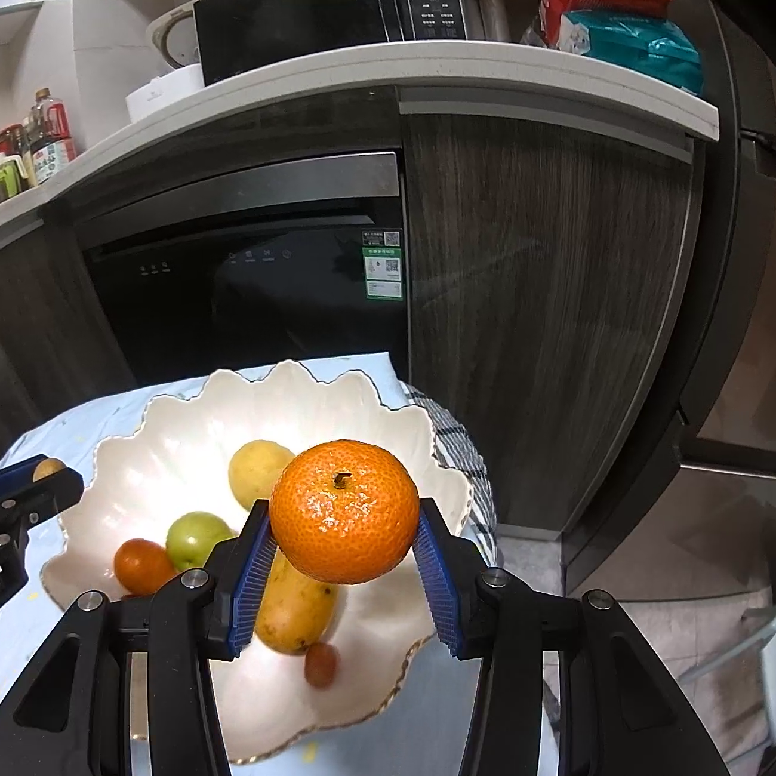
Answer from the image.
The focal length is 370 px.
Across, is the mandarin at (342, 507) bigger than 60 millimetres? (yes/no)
no
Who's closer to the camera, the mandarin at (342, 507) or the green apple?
the mandarin
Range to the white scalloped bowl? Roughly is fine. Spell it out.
two hundred eighty-five millimetres
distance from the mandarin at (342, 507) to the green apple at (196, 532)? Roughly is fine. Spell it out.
one hundred fifty-three millimetres
